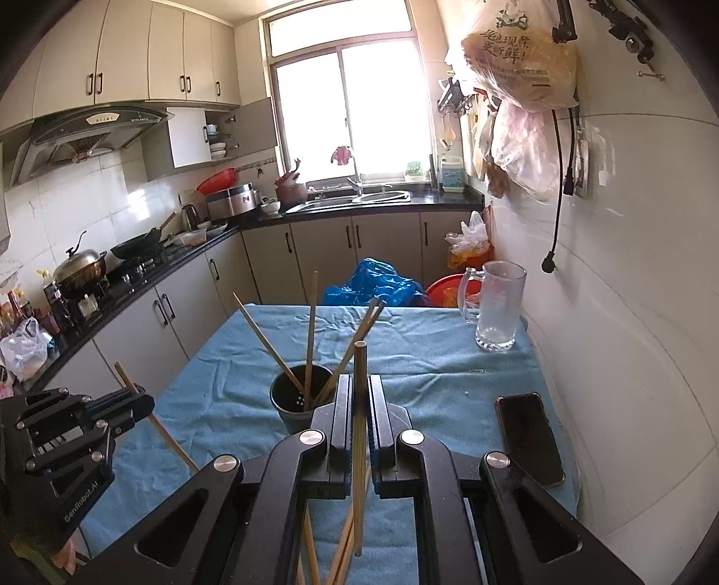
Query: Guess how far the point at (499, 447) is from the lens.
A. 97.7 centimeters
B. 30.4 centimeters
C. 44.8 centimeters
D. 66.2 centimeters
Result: B.
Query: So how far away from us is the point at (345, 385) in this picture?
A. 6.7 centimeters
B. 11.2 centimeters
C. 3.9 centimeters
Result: B.
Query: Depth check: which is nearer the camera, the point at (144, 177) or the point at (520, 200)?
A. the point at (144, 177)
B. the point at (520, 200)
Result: B.
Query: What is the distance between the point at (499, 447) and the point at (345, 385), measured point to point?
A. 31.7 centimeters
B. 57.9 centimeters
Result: A.
